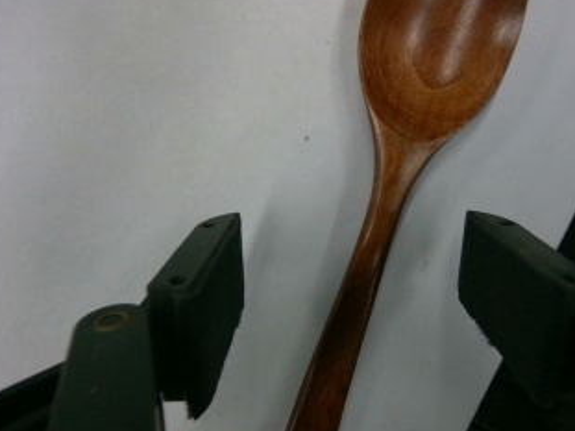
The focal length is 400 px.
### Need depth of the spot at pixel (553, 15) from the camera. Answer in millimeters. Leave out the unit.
112

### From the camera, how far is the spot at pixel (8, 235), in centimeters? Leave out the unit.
12.6

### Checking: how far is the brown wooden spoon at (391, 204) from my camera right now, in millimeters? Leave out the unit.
114

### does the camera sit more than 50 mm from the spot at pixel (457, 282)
Yes

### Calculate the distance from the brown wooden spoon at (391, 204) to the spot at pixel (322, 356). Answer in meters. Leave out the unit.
0.046

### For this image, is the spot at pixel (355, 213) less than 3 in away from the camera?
No

